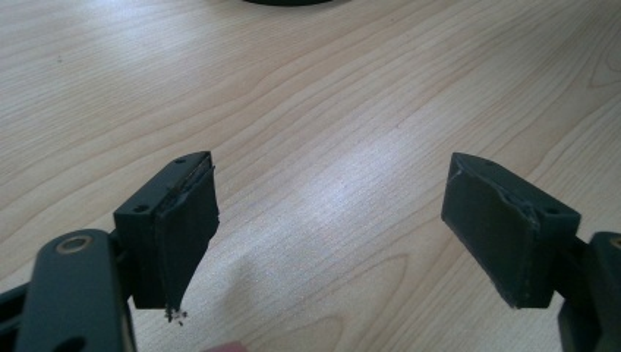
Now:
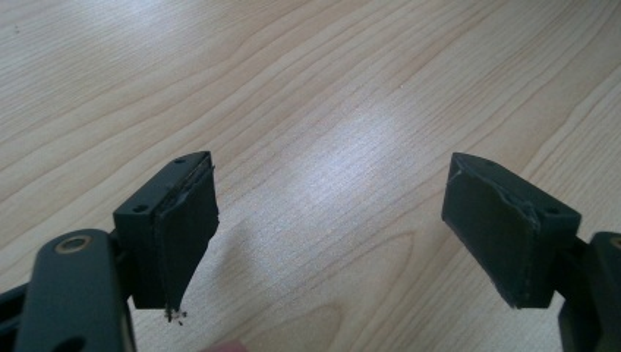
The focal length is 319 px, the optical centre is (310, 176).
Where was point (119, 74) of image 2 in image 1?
[149, 102]
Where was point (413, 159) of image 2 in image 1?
[408, 190]
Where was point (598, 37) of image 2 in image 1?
[568, 92]
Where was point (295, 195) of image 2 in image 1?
[303, 218]
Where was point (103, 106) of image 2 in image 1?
[134, 130]
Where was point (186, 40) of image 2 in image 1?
[210, 75]
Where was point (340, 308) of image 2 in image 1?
[341, 320]
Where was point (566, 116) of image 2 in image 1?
[541, 158]
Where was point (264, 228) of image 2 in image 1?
[275, 245]
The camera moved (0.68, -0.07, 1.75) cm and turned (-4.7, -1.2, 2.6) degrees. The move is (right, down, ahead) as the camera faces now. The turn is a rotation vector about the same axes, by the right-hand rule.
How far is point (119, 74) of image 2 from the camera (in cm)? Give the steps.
Same point in image 1: (149, 102)
Lens distortion: small
Without the rotation = (149, 102) rotated by (4.7, 1.2, -2.6) degrees = (150, 82)
Disparity in x = 150 - 119 = 31 px
Pixels from centre = 150 - 310 = -160 px
Depth = (focal length * move right - pixels from centre * move ahead) / disparity = (319 * 0.68 - (-160) * 1.75) / 31 = (216.92 - (-280)) / 31 = 496.92 / 31 = 16.0 cm
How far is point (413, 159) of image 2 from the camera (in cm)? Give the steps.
Same point in image 1: (408, 190)
Lens distortion: small
Without the rotation = (408, 190) rotated by (4.7, 1.2, -2.6) degrees = (415, 159)
Disparity in x = 415 - 413 = 2 px, too small to triangulate
Estimated depth ≈ 13.8 cm
